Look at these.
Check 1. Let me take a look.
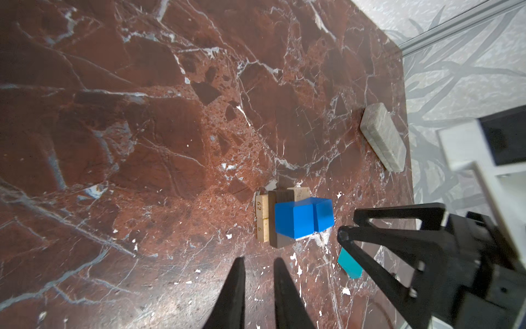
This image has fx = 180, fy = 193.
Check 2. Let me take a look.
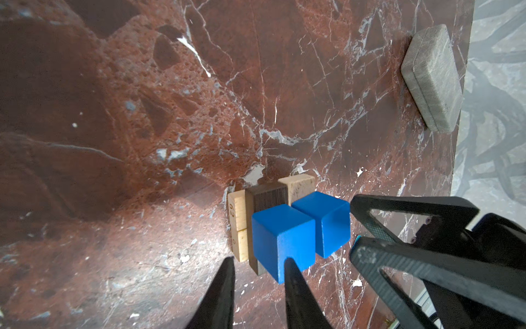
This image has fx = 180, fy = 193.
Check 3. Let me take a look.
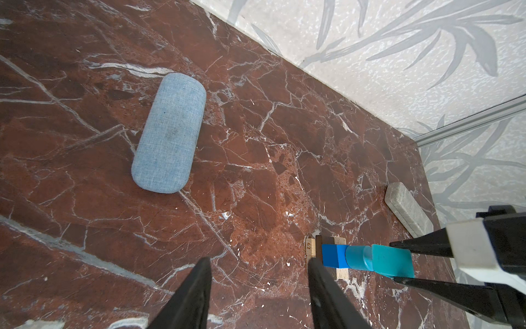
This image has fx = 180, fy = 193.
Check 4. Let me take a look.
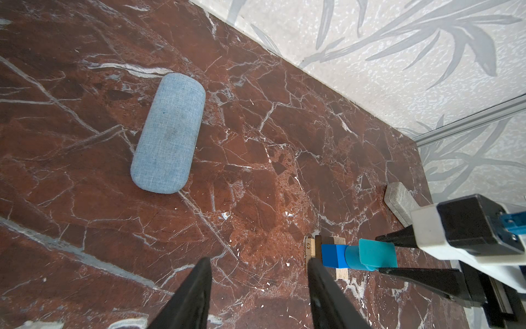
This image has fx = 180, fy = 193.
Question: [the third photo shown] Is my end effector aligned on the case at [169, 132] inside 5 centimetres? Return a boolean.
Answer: false

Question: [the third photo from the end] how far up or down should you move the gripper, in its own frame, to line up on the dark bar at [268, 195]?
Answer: up by 1.0 centimetres

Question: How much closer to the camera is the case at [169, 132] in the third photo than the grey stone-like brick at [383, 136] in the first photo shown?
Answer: 16.3 centimetres

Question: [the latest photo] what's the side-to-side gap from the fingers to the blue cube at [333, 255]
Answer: right by 10.8 centimetres

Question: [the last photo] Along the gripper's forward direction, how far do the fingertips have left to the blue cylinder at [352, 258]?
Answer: 11.4 centimetres

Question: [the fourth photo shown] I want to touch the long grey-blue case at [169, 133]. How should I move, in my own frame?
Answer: left by 10.8 centimetres, up by 1.9 centimetres, forward by 15.2 centimetres

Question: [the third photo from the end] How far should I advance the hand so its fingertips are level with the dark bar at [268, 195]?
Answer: 4.7 centimetres

